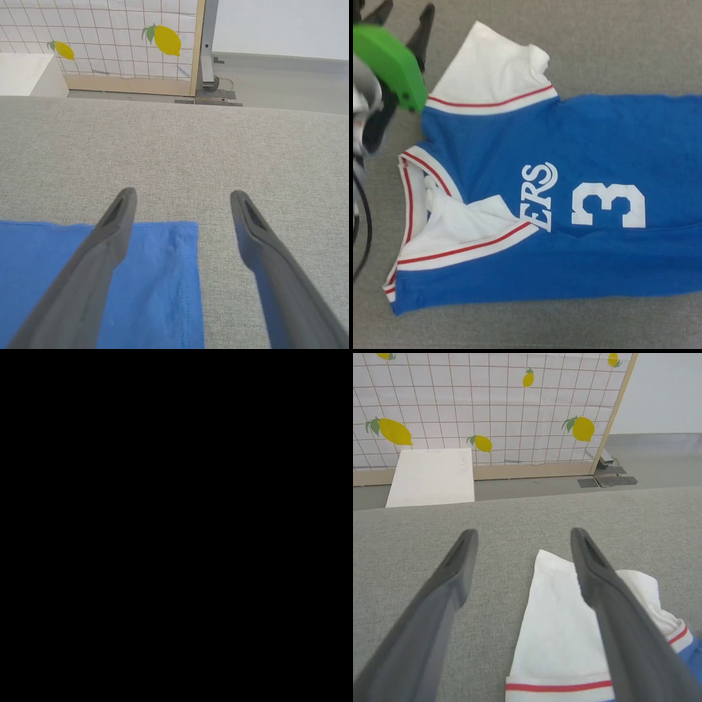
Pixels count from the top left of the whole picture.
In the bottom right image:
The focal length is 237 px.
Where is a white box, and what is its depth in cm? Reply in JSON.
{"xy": [431, 477], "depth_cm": 67.7}
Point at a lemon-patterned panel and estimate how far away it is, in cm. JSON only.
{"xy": [424, 401], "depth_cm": 64.4}
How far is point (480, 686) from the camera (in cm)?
17.6
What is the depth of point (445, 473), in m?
0.691
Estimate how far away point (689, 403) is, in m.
0.998
